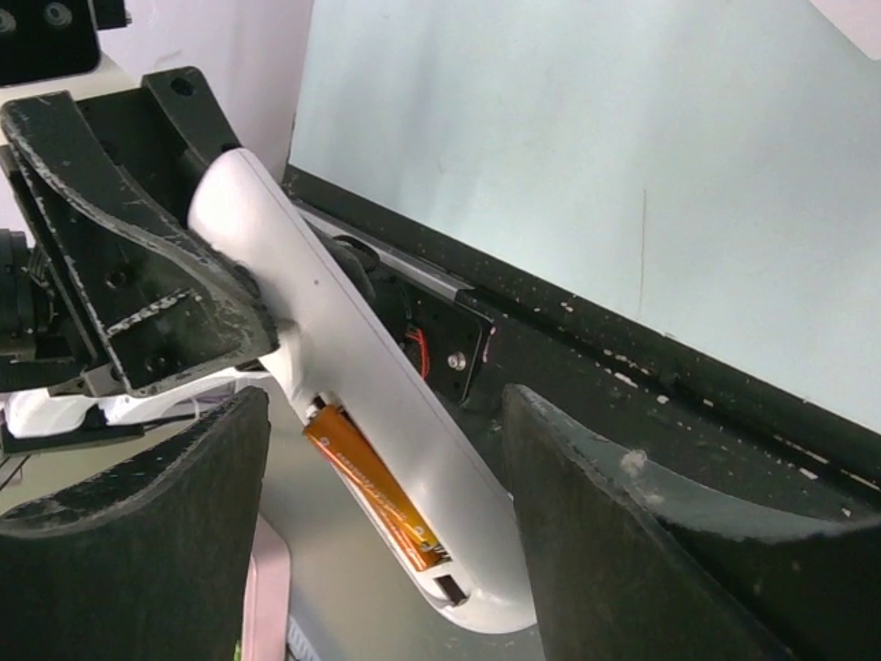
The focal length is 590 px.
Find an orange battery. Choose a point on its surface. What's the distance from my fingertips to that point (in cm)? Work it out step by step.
Where the fingertips would meet: pixel (385, 401), depth ≈ 14.9 cm
Orange battery: pixel (336, 437), depth ≈ 14.5 cm
Ahead = object depth - fingertip depth = 14.5 - 14.9 = -0.4 cm
Right of the fingertips ≈ -1.2 cm
Down from the fingertips ≈ 0.8 cm
Distance = sqrt(ahead^2 + right^2 + down^2) = sqrt((-0.4)^2 + (-1.2)^2 + 0.8^2) = 1.5 cm
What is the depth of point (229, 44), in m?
0.631
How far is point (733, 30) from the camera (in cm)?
29.5
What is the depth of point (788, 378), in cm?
28.7
